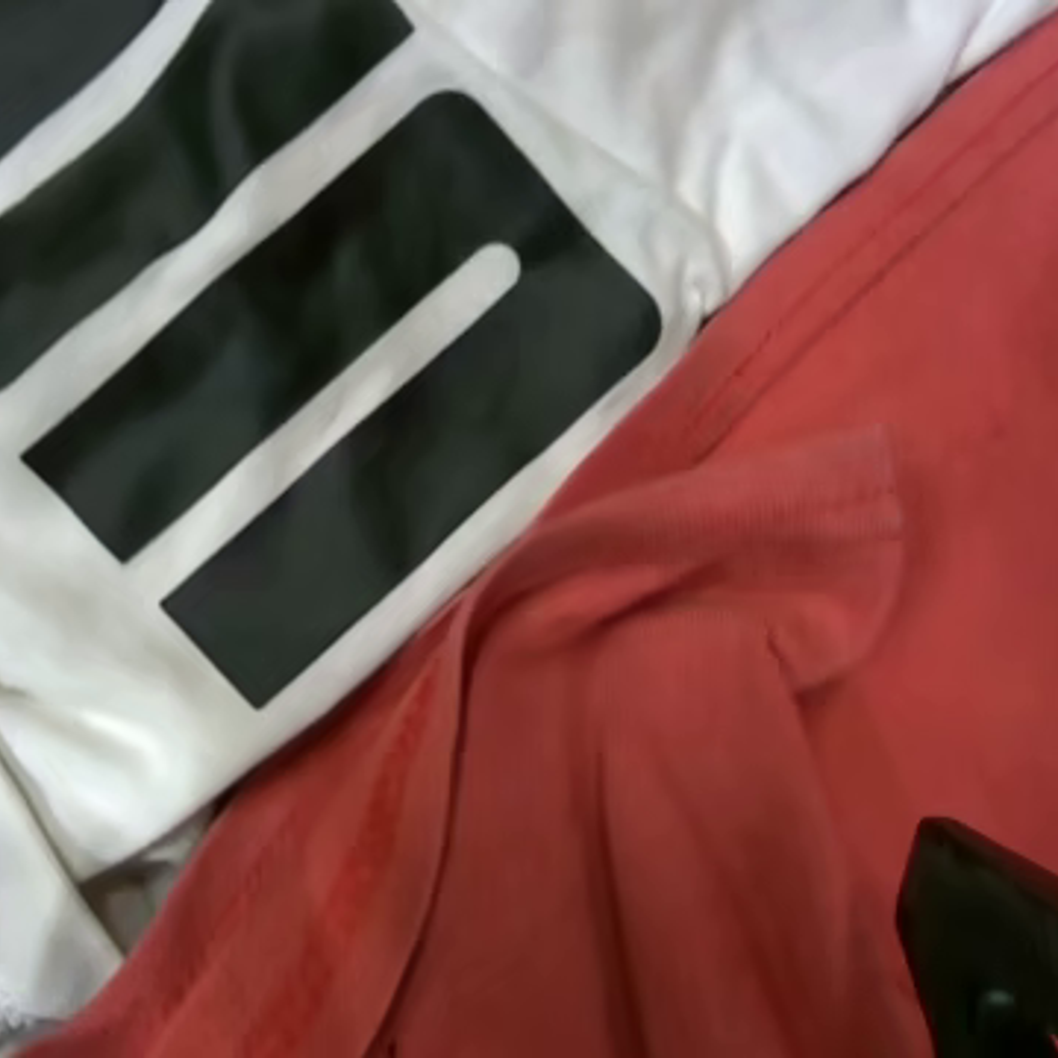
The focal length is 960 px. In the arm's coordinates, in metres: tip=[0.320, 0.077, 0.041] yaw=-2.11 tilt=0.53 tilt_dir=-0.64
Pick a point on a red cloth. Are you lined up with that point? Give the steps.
Red cloth: at (562, 856)
Where the gripper would land: (425, 790)
Offset right in the picture ≈ 0.021 m
Offset up in the picture ≈ -0.011 m
Picture right, in the arm's axes = (cos(yaw), sin(yaw)) = (cos(-2.11), sin(-2.11)) = (-0.513, -0.858)
Picture up, in the arm's axes = (-sin(yaw), cos(yaw)) = (0.858, -0.513)
Move = offset right × picture right + offset up × picture up = 0.021 × (-0.513, -0.858) + (-0.011) × (0.858, -0.513) = (-0.020, -0.012) m
Target = tip + move = (0.320, 0.077) + (-0.020, -0.012) = (0.300, 0.065) m
Distance to move = √((-0.020)² + (-0.012)²) = 0.023 m
Lined up (within 0.02 m)? 0.023 ≥ 0.02, so no
